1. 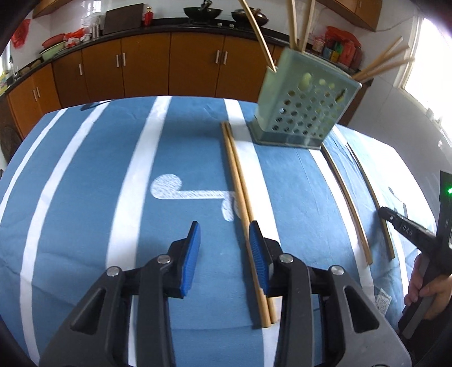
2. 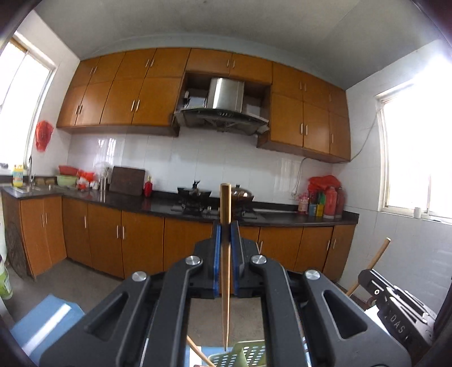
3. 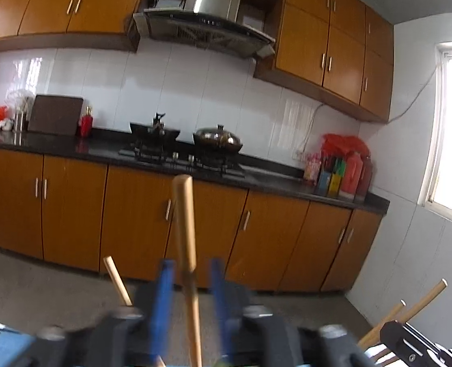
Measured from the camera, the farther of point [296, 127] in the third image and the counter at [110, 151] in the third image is point [296, 127] in the third image.
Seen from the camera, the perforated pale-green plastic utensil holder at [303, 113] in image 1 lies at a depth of 8.0 inches.
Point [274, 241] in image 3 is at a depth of 57.2 inches.
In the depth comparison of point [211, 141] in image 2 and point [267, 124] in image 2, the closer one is point [267, 124] in image 2.
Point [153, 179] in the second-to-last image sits 69.5 inches from the camera.
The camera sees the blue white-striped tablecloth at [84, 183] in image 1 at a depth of 6.0 inches.
